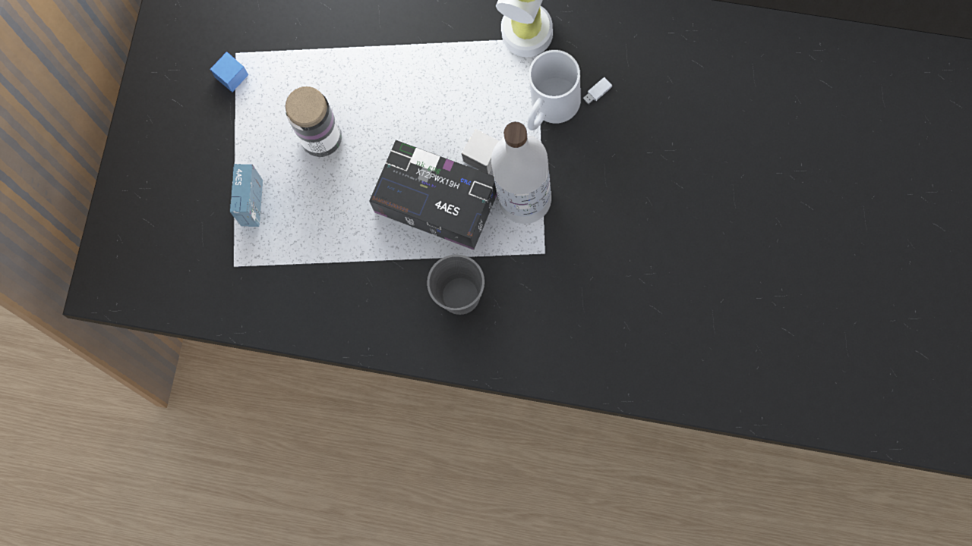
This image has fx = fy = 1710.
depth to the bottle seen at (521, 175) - 7 ft
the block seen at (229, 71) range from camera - 8 ft
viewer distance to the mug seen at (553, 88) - 8 ft
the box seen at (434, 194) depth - 8 ft
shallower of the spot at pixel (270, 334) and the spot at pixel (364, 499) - the spot at pixel (270, 334)
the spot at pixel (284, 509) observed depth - 11 ft
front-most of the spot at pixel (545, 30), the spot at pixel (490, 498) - the spot at pixel (545, 30)
